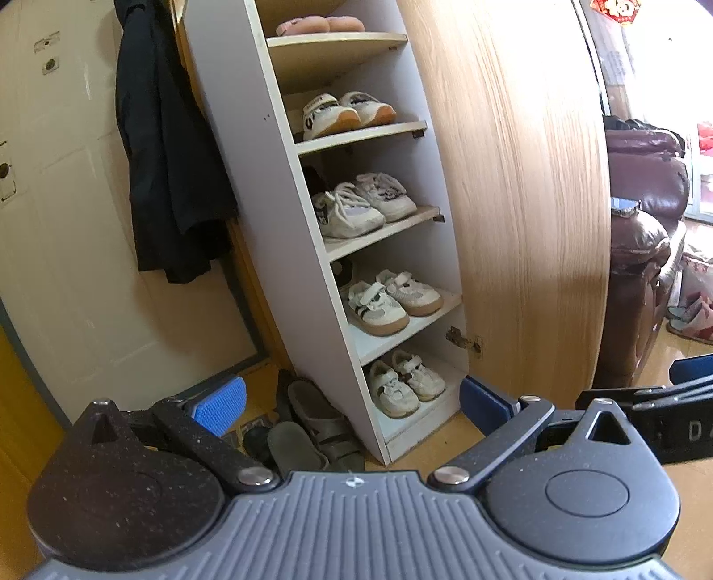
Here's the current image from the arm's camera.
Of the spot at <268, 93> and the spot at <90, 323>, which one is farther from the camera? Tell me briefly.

Farther: the spot at <90, 323>

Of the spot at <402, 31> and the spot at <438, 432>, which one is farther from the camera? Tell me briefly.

Farther: the spot at <438, 432>

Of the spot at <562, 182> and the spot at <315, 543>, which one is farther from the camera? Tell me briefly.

Farther: the spot at <562, 182>

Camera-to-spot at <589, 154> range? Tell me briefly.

Close to 33.1 centimetres.

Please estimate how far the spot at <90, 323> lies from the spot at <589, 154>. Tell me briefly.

Estimated: 132.2 centimetres.

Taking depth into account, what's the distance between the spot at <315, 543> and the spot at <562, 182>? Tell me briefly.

Straight line: 48.8 centimetres.

